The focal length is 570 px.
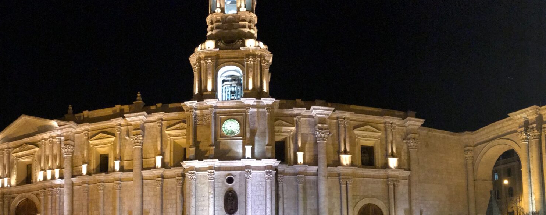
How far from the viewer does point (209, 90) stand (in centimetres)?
3048

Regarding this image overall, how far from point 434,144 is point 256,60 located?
42.9 ft

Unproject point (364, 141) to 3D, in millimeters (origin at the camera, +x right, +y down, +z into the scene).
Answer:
(5389, 2005, 33599)

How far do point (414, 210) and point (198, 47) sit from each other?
51.2 feet

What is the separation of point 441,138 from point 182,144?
53.4 feet

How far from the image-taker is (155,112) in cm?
3242

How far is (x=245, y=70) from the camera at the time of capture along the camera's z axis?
3066 cm

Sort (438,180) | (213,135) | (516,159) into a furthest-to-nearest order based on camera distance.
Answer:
(516,159) → (438,180) → (213,135)

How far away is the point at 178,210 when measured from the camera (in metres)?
30.4

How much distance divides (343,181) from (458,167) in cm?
950

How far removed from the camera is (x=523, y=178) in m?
31.2

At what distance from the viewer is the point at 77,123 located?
3486cm

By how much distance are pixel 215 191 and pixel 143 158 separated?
5.66 m

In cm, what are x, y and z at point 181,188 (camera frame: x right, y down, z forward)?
(-494, 436, 3070)

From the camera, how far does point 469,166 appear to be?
36835 mm

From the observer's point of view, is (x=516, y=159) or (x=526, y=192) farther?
(x=516, y=159)

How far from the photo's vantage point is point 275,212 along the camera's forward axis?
96.3 ft

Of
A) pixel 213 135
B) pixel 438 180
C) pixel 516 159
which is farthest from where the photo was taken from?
pixel 516 159

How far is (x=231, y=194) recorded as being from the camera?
2902cm

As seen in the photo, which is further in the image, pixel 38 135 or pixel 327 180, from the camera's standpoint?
pixel 38 135

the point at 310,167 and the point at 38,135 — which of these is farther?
the point at 38,135

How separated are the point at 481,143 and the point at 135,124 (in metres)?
21.5

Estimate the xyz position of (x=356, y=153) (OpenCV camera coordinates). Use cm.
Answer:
(486, 267, 3304)
